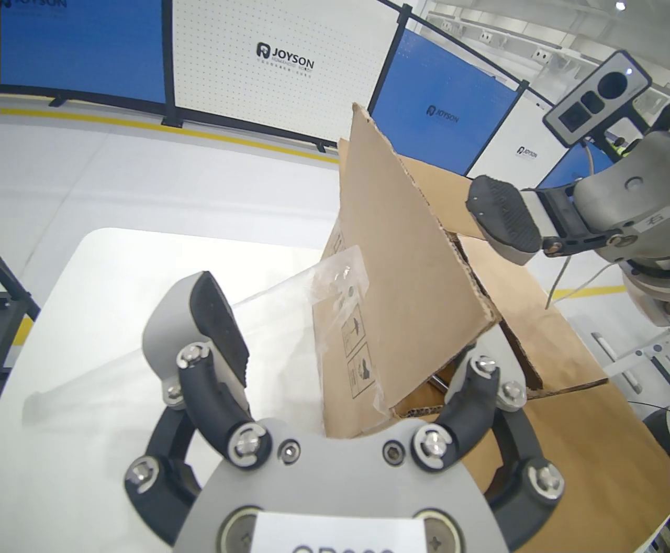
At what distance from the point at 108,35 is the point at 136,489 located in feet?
7.710

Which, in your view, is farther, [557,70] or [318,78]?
[557,70]

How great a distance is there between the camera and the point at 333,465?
0.186 feet

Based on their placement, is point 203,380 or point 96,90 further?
point 96,90

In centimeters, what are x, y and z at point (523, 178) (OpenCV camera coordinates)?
(242.2, -131.2, 321.4)

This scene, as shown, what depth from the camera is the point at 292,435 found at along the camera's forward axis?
62 millimetres

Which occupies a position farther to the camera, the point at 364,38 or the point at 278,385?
the point at 364,38

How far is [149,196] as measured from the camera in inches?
48.44

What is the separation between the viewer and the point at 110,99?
1540 millimetres

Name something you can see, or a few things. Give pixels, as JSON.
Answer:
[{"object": "clear plastic bag", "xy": [327, 290]}]

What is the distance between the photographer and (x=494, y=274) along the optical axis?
0.342 metres

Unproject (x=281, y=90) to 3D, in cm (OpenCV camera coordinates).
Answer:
(-45.3, -142.5, 185.7)

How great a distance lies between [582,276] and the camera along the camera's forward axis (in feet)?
8.364

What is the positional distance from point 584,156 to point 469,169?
1.904 m

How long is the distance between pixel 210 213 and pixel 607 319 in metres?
3.259

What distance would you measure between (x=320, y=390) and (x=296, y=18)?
225.3 cm

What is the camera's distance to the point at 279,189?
167.5 cm

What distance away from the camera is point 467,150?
268.7cm
